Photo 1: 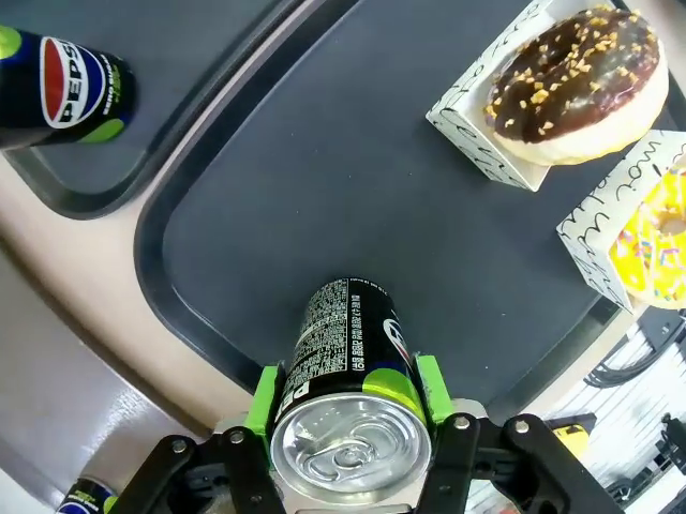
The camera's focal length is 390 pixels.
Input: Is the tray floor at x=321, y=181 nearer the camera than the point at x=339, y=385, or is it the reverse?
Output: That would be the point at x=339, y=385.
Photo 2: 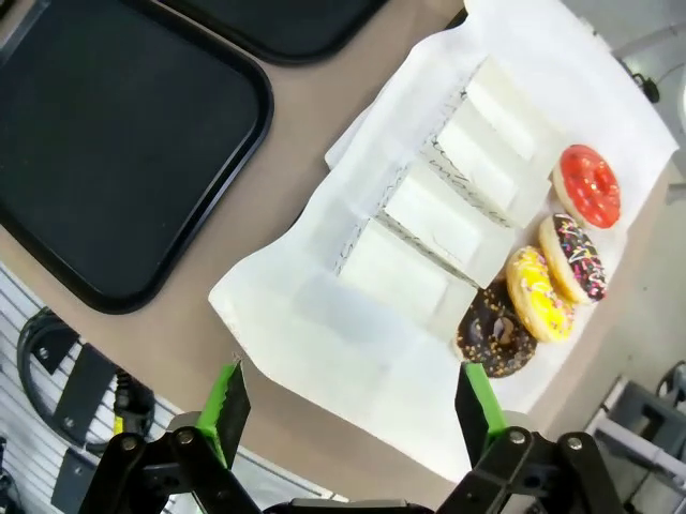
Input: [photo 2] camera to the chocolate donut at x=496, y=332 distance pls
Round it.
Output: 28cm from the camera.
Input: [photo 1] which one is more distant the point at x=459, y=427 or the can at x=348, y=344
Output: It would be the can at x=348, y=344.
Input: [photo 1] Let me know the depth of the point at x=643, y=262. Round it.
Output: It's about 16cm away.
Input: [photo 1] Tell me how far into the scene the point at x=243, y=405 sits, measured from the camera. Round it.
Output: 25cm or so.
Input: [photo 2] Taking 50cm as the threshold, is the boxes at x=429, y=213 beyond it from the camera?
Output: no
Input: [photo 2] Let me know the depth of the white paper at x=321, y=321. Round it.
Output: About 26cm.
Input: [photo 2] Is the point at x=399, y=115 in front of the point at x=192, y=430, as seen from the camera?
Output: no
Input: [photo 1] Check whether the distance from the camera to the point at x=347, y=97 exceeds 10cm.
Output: yes
